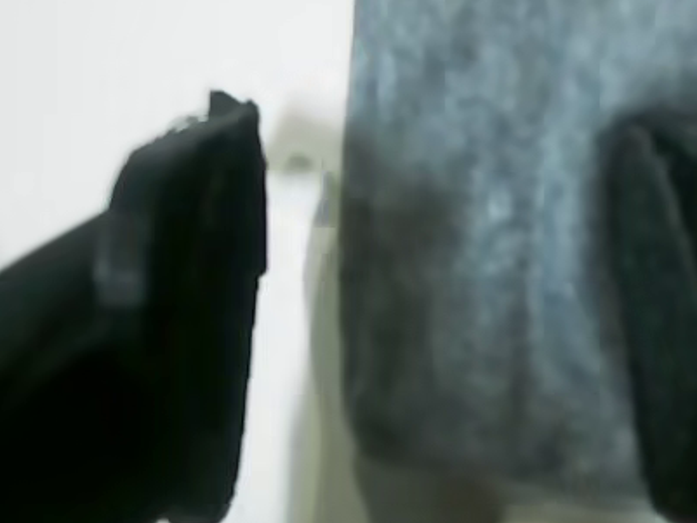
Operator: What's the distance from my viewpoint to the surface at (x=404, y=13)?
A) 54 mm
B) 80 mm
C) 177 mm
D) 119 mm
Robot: D)
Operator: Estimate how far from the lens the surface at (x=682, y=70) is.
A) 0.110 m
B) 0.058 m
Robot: A)
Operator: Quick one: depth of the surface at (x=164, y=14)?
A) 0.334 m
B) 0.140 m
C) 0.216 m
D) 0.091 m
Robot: B)
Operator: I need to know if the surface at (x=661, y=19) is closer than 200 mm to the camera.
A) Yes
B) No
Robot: A)
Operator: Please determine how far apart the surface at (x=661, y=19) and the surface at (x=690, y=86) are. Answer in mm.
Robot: 9 mm.
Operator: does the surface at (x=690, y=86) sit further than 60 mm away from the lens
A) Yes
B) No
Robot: A)
